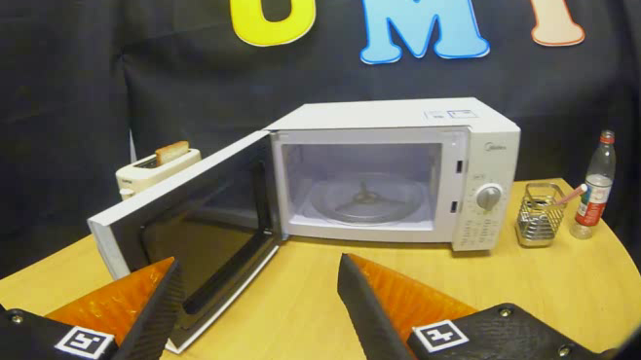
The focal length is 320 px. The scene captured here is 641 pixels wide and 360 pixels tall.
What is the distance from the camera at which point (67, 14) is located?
2.084ft

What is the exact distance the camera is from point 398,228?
51.4cm

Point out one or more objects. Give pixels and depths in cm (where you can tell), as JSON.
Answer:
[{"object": "microwave", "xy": [395, 173], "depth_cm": 68.1}, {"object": "glass plate", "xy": [363, 199]}]

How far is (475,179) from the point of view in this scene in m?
0.411

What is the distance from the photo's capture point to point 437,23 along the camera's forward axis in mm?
680

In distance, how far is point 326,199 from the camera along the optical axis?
0.638m

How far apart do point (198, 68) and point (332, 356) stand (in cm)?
95.0

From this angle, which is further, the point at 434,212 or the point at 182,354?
the point at 434,212

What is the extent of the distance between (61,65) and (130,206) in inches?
33.55

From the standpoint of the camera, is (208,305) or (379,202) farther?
(379,202)

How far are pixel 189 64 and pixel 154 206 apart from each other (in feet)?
2.672

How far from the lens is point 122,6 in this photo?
82.5 cm

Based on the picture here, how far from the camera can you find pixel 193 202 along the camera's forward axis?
0.330 metres

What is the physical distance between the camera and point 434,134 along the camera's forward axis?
0.419 meters

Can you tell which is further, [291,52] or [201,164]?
[291,52]

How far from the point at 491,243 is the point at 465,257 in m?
0.051

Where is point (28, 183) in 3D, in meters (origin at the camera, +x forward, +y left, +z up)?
(0.636, 0.824, -0.051)

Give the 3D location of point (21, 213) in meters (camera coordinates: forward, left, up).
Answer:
(0.615, 0.836, -0.157)
